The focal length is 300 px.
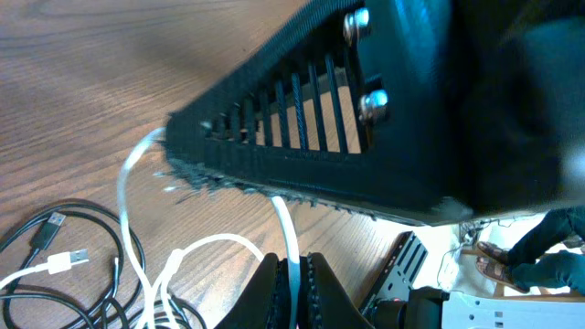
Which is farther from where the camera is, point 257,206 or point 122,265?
point 257,206

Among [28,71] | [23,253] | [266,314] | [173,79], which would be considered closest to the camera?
[266,314]

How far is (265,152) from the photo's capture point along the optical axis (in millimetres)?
72

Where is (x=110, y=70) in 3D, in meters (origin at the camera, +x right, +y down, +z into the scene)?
(-0.258, -0.132, 0.413)

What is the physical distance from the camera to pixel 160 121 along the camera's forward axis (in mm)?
428

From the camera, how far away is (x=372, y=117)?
0.06 m

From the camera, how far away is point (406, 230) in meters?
0.64

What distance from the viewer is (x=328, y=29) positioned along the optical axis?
0.07 meters

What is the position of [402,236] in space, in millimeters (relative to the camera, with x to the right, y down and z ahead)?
(228, 150, 624)

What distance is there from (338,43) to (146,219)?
0.38m

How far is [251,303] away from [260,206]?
40.8 cm

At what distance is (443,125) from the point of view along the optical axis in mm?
57

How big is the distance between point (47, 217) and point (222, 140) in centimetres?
35.6

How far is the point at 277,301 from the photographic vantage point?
7.3cm

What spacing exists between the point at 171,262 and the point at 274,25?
50.3cm

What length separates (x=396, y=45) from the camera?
6.2cm

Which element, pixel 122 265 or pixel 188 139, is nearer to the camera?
pixel 188 139
